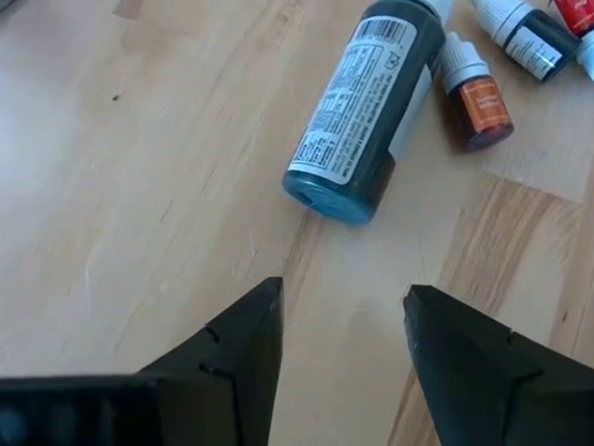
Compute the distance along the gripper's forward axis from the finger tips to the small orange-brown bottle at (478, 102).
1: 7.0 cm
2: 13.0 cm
1: 7.0 cm

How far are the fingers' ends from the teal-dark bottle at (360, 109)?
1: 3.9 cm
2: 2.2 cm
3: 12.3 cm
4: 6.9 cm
4: 6.9 cm

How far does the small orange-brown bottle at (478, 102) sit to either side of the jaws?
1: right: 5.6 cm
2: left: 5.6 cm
1: right: 5.6 cm

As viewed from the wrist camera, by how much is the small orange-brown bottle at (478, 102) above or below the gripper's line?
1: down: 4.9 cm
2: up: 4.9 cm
2: up: 4.9 cm

